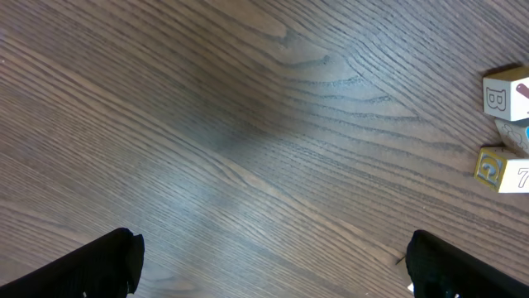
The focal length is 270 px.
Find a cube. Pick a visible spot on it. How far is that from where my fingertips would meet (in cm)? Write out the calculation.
Where the fingertips would meet: at (262, 245), depth: about 9.5 cm
Cube: at (506, 85), depth: about 19.2 cm
Forward = object depth - fingertip depth = 19.2 - 9.5 = 9.7 cm
Right of the fingertips: about 17.5 cm
Down from the fingertips: about -8.0 cm
Distance = sqrt(forward^2 + right^2 + down^2) = sqrt(9.7^2 + 17.5^2 + (-8.0)^2) = 21.5 cm
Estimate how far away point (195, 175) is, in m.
0.258
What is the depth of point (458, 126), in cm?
23.1
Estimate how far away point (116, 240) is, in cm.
8.7
